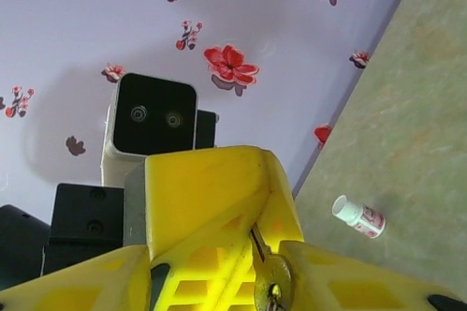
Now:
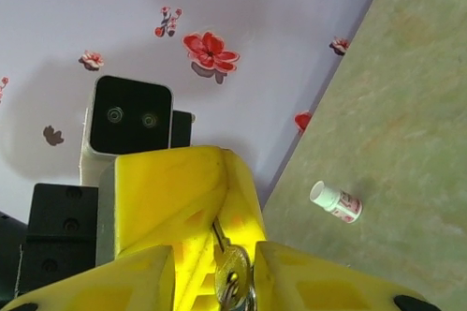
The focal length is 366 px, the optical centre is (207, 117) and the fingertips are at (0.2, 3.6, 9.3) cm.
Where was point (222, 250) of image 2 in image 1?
[262, 259]
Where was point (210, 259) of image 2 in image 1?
[247, 267]
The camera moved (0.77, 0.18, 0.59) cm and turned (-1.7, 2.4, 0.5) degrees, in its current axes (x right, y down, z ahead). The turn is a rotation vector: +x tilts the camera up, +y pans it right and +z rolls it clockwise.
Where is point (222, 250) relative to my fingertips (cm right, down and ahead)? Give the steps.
Same point in image 1: (262, 259)
Lens distortion: small
Corrected for the turn = (262, 259) rotated by (1.7, -2.4, -0.5) degrees = (247, 246)
Disparity in x = 247 - 222 = 25 px
Pixels from centre = 247 - 207 = 40 px
Depth = (focal length * move right - pixels from centre * move ahead) / disparity = (366 * 0.77 - 40 * 0.59) / 25 = (281.82 - 23.6) / 25 = 258.22 / 25 = 10.3 cm
Right of the camera = (x - centre x) * depth / focal length = (222 - 207) * 10.3 / 366 = 0.4 cm
Down from the camera = (y - centre y) * depth / focal length = (250 - 117) * 10.3 / 366 = 3.7 cm
From the fingertips = (right, down, depth) - fingertips = (0.4, 3.7, 10.3) - (0.2, 3.6, 9.3) = (0.2, 0.1, 1.0) cm
Between the fingers? maybe
